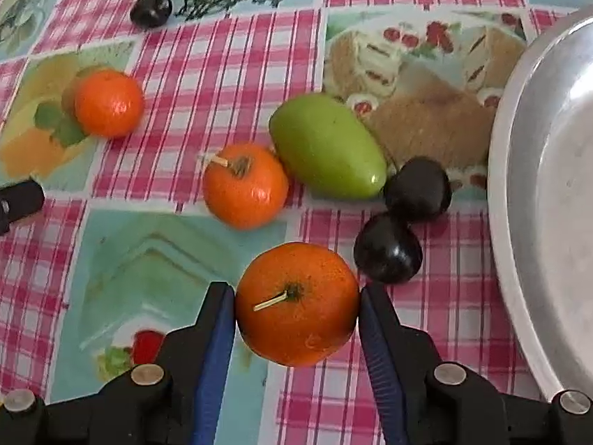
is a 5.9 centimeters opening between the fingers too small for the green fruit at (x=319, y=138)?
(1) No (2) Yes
1
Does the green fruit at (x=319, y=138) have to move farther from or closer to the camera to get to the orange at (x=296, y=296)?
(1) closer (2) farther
1
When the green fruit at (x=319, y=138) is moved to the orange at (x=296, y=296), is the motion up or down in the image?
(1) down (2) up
1
